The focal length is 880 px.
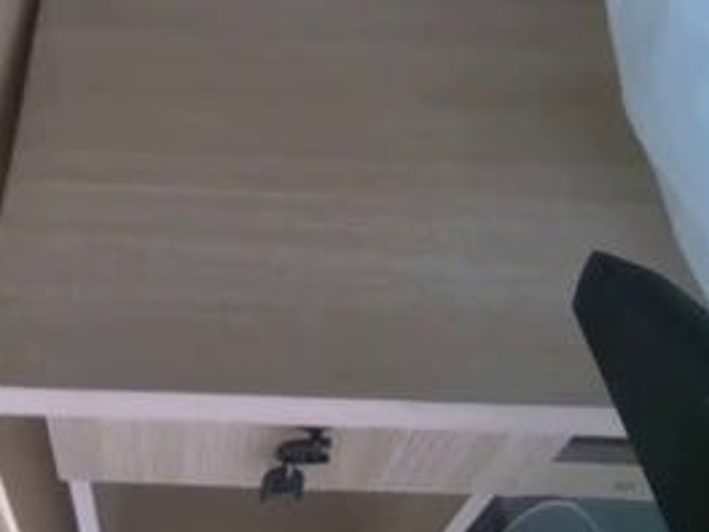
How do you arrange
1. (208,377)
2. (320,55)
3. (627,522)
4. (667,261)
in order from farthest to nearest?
(627,522) → (320,55) → (667,261) → (208,377)

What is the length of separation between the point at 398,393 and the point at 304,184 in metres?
0.139

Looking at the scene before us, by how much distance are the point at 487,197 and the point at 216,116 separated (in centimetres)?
16.3

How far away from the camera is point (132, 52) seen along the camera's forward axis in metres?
0.556

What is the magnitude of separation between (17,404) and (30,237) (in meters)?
0.094

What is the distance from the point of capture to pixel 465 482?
0.564 m

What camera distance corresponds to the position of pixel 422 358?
457 millimetres

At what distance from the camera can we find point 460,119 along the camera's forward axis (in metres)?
0.570

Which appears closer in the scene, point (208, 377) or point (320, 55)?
point (208, 377)

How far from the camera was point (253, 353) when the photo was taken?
438 millimetres

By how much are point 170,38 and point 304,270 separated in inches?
7.78

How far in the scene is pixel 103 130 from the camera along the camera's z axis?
0.511 metres

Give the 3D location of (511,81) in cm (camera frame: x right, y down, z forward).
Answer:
(9.4, -11.3, 60.0)

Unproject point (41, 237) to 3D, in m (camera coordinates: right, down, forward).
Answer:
(-0.166, -0.015, 0.457)

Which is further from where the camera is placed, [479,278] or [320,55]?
[320,55]

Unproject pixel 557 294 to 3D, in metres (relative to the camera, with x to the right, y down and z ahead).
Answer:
(0.102, 0.016, 0.499)

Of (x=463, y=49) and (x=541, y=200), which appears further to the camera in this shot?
(x=463, y=49)

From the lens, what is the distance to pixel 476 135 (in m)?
0.564

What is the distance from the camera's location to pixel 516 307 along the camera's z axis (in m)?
0.489

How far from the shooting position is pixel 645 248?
533 millimetres

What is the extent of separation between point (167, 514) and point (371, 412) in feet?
1.994

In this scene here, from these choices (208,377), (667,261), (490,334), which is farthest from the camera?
(667,261)

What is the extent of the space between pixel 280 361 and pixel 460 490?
0.195 m
